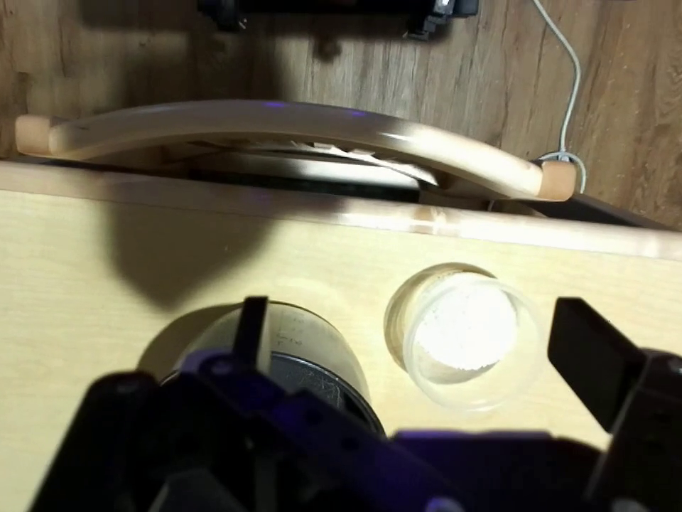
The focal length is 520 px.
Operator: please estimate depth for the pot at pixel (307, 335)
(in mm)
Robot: Approx. 494 millimeters
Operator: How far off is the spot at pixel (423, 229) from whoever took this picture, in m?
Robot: Approx. 0.547 meters
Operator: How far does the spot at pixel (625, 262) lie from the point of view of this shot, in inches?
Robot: Approx. 22.5 inches
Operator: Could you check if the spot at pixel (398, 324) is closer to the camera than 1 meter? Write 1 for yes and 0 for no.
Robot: 1
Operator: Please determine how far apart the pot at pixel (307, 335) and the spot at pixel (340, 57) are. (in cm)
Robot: Approx. 90.2 centimeters
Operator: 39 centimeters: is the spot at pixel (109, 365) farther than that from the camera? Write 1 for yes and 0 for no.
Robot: 1
